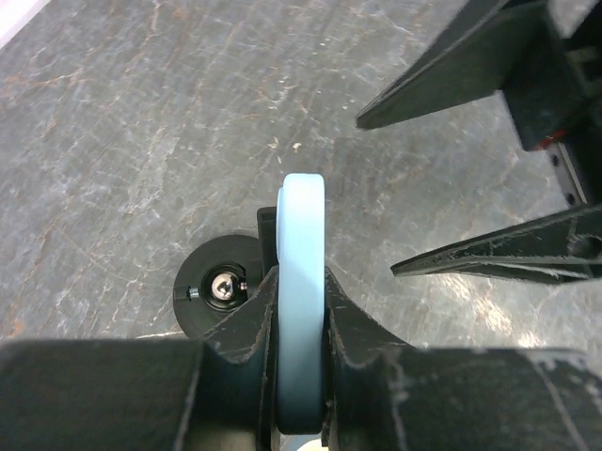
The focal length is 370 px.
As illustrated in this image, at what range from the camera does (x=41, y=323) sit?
1.260 feet

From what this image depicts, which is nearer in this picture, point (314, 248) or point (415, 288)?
point (314, 248)

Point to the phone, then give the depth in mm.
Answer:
[303, 282], 96 mm

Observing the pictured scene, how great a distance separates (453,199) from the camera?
36.1 centimetres

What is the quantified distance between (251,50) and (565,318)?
0.41m

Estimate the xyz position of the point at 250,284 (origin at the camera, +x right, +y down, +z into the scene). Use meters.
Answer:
(-0.052, 0.053, 0.343)

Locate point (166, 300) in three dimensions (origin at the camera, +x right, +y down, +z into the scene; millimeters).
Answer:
(-142, 75, 375)

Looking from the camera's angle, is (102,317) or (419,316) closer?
(419,316)

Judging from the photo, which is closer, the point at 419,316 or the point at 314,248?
the point at 314,248

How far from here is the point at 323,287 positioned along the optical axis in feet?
0.32

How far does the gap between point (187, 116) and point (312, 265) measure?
35.6cm

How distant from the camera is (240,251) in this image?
0.36m

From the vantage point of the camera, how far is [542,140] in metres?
0.17

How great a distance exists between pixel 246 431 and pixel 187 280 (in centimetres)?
31.0

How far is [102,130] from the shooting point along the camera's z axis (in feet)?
1.34

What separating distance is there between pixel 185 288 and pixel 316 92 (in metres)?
0.24

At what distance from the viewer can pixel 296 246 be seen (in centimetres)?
9.8

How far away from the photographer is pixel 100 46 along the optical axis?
1.390 ft
